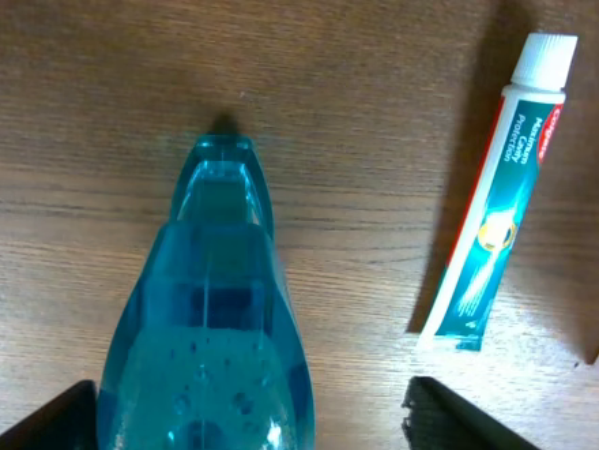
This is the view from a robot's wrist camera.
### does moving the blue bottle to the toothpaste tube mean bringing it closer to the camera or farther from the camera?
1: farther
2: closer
1

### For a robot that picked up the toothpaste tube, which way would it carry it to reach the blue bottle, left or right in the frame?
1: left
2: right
1

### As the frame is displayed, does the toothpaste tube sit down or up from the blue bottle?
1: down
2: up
2

